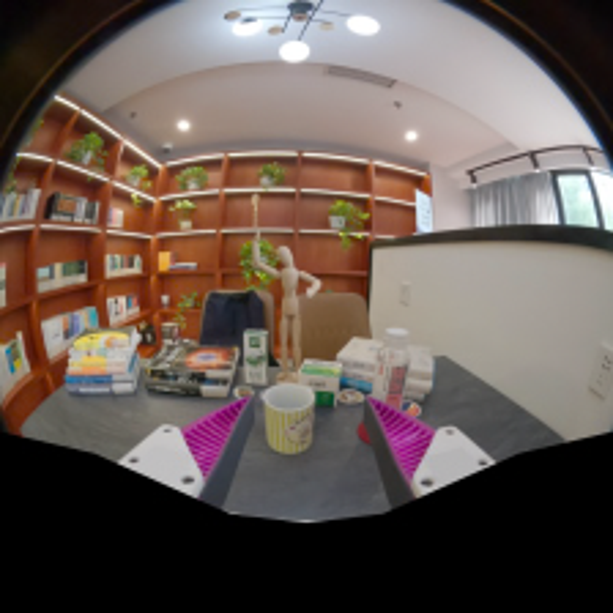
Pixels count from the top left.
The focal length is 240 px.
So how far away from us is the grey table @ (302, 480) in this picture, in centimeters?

Close to 27.1 centimeters.

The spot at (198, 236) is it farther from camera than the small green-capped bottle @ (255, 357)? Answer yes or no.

yes

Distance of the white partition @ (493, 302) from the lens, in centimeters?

The white partition @ (493, 302) sits about 50.1 centimeters away.

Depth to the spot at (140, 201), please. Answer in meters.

2.008 meters or so.

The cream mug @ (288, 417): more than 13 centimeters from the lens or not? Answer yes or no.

yes

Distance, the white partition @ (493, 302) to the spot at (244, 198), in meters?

My estimate is 2.537 meters.

